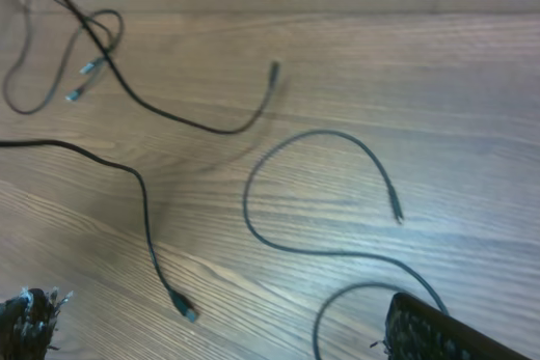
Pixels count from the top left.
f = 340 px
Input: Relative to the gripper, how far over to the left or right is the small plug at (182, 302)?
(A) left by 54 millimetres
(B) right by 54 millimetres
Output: A
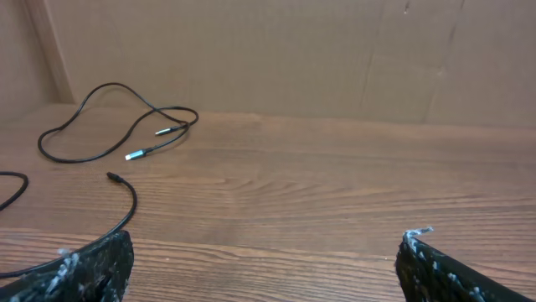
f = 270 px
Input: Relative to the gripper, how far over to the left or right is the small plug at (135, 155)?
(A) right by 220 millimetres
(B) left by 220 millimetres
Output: B
